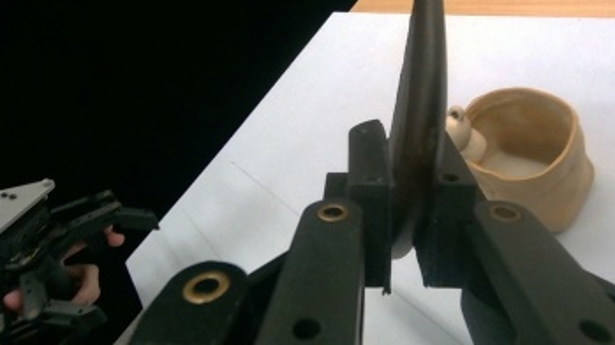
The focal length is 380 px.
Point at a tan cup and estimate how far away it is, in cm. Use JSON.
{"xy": [547, 171], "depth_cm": 20.7}
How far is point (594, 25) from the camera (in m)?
0.34
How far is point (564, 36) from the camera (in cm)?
35.2
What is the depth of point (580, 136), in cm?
21.9
